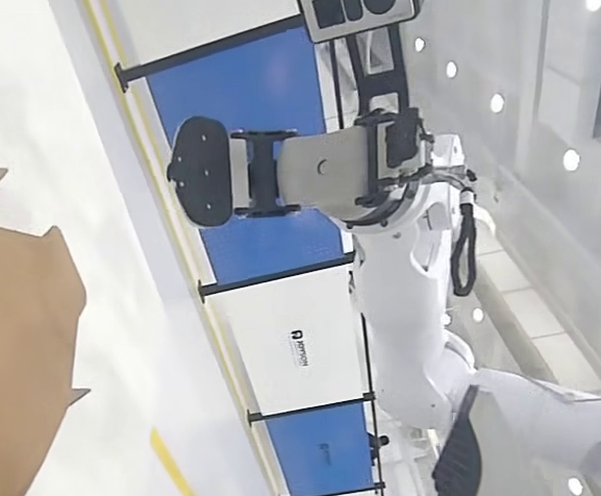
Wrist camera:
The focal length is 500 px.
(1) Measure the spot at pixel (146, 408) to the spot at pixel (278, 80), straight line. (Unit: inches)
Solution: ~104.9 inches
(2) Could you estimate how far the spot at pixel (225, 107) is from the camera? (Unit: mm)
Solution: ~2997 millimeters
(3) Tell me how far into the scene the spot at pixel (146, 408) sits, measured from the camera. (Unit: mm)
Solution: ~494 millimeters
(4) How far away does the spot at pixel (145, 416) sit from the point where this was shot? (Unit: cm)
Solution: ~48.8 centimeters
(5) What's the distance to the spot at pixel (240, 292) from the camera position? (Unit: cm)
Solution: ~360.5 centimeters
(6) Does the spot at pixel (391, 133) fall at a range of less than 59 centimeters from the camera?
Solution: Yes
